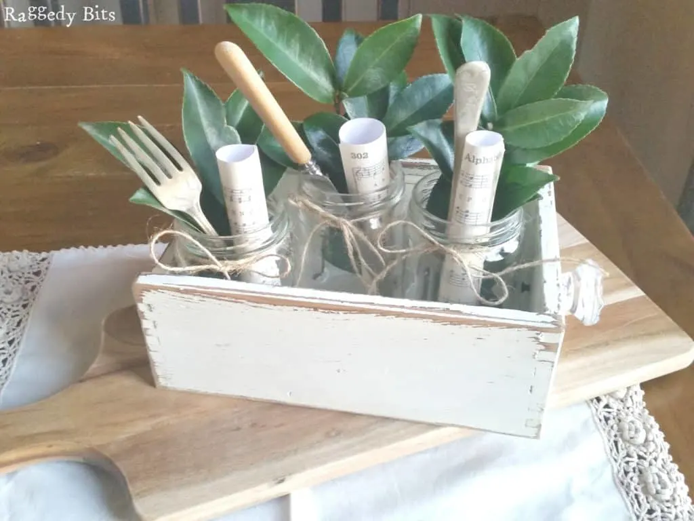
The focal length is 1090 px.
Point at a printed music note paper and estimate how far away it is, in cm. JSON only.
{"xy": [472, 211], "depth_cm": 58.6}
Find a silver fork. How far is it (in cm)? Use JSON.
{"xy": [163, 171], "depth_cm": 59.3}
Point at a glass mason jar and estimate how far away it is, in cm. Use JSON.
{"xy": [472, 249], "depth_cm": 60.4}
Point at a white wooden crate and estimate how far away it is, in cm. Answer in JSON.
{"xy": [366, 344], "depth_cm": 60.1}
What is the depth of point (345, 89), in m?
0.623
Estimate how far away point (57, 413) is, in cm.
64.3
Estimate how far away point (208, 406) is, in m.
0.643
